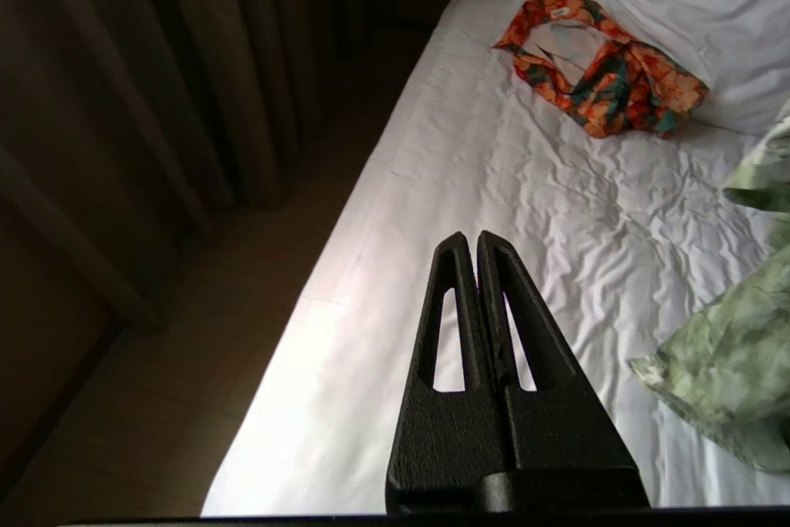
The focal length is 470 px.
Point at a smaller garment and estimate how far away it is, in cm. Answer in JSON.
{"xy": [637, 92], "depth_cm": 92.4}
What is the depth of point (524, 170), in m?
0.903
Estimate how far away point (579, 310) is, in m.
0.741
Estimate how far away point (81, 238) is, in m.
0.967
